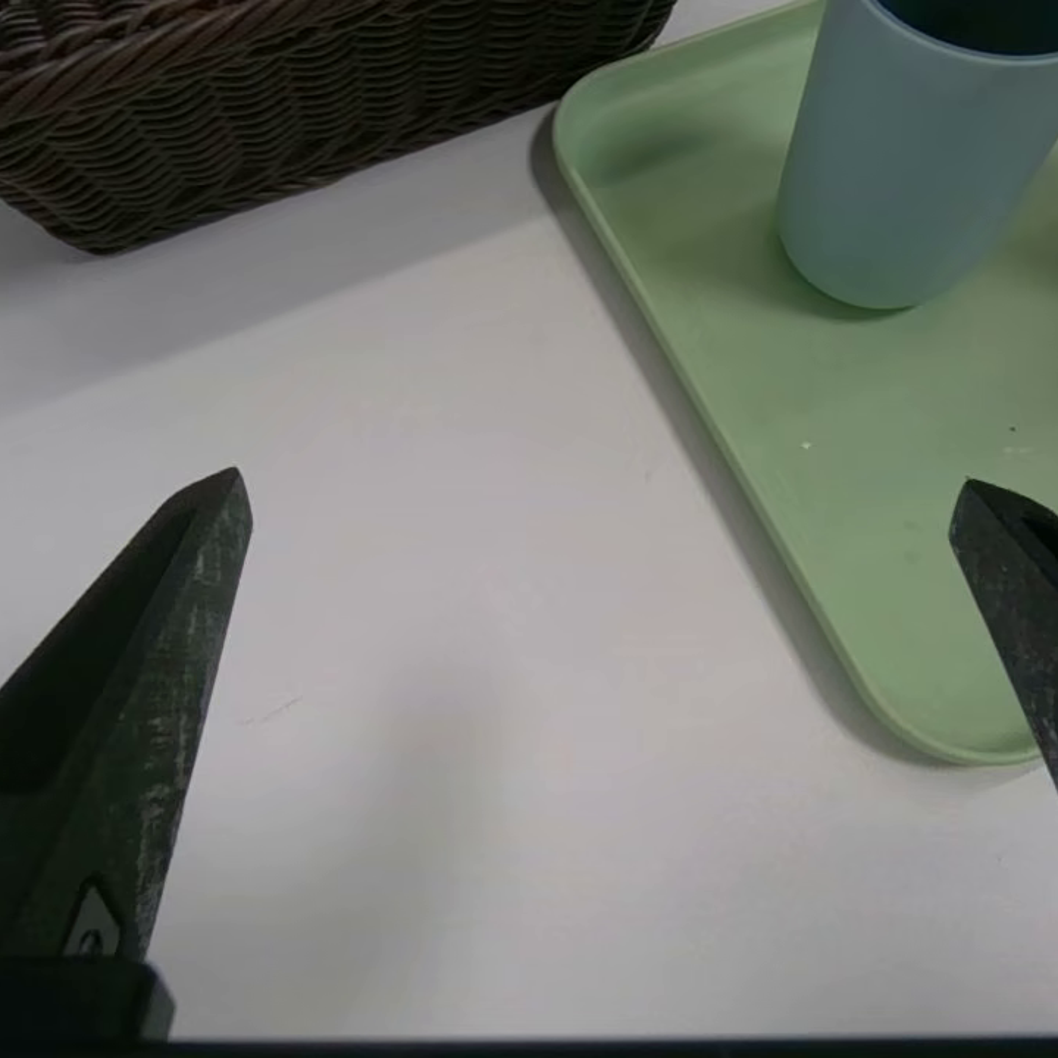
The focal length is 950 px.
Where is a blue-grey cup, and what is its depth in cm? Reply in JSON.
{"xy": [947, 78], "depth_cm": 21.5}
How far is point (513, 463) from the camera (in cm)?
29.2
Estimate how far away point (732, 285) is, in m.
0.31
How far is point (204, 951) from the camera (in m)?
0.24
